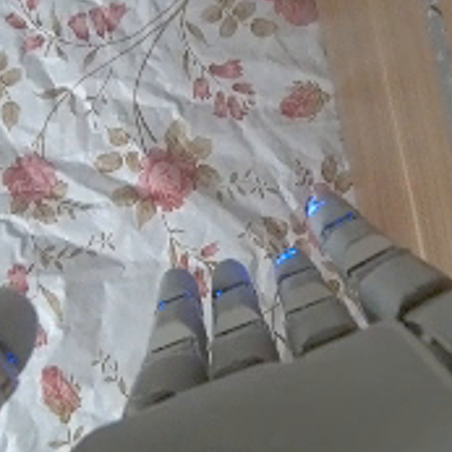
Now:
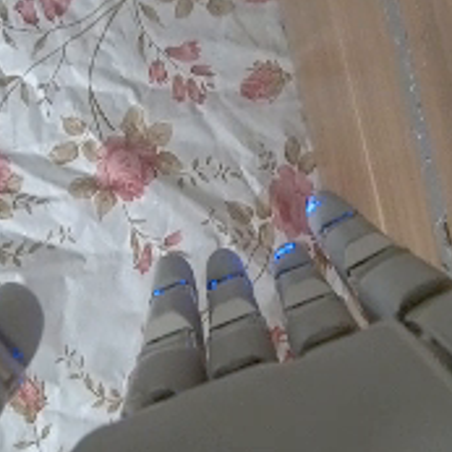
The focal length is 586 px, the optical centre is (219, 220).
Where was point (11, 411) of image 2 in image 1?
[46, 411]
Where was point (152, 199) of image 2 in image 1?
[191, 211]
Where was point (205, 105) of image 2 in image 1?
[245, 122]
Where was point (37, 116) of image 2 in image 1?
[84, 126]
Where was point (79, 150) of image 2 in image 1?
[123, 160]
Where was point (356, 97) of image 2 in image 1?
[396, 115]
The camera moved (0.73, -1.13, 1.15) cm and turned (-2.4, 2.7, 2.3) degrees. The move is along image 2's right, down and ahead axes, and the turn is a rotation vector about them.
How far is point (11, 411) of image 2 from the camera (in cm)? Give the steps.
Same point in image 1: (46, 411)
Lens distortion: small, but non-square pixels can throw off triangulation
Depth by eye ≈ 49.5 cm
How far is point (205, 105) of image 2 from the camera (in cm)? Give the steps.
Same point in image 1: (245, 122)
Lens distortion: small, but non-square pixels can throw off triangulation
Depth by eye ≈ 52.3 cm
